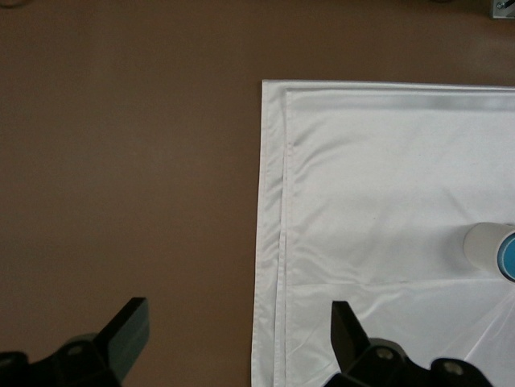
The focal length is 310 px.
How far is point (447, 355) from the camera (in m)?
0.585
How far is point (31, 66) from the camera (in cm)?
55.1
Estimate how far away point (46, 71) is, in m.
0.551
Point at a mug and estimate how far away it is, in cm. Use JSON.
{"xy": [483, 250], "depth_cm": 52.3}
